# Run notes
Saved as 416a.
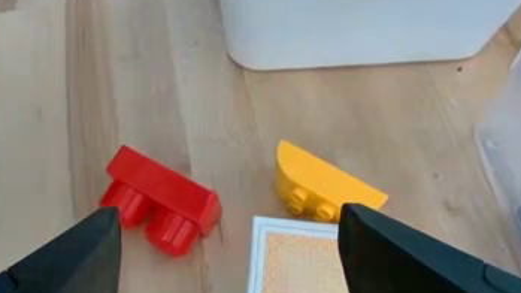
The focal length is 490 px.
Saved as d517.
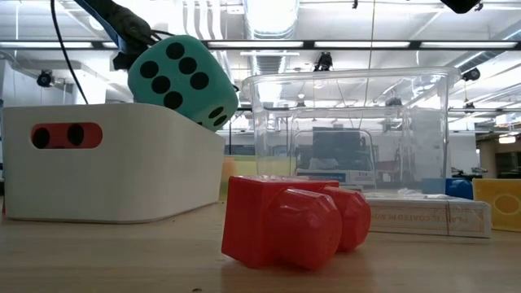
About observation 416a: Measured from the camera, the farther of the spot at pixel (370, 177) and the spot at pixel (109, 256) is the spot at pixel (370, 177).
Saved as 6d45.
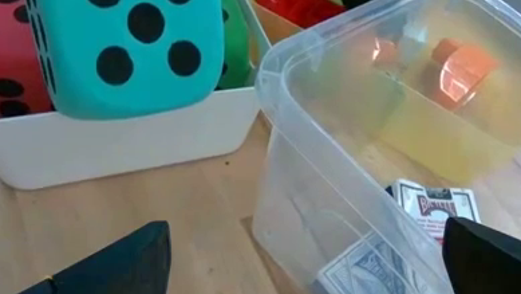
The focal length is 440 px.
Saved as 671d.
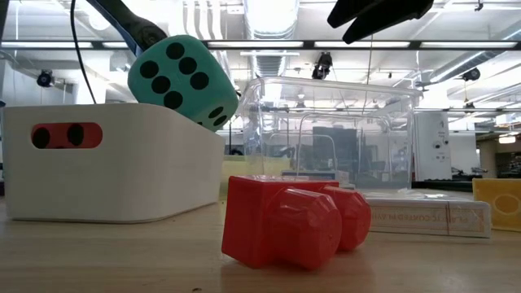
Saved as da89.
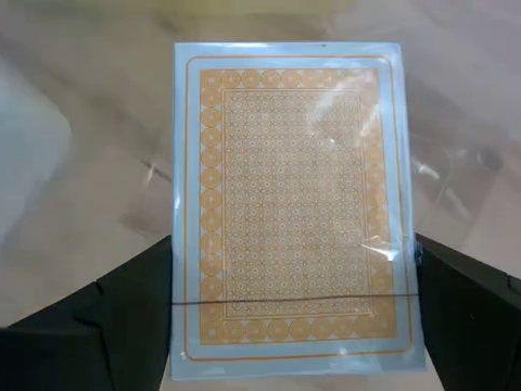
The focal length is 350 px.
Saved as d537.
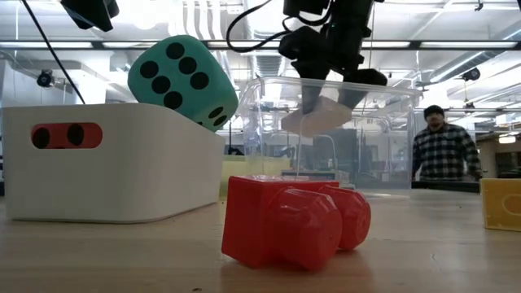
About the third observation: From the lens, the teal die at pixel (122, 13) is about 19.2 cm away.
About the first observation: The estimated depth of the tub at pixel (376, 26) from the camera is 30.5 cm.
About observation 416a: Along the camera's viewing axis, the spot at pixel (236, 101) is 32.5 cm out.
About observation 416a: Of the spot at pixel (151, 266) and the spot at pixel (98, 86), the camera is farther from the spot at pixel (98, 86).
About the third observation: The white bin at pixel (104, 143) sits 27.2 cm from the camera.
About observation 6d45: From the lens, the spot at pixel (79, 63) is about 18.9 cm away.
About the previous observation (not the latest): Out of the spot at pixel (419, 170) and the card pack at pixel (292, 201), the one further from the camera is the spot at pixel (419, 170).
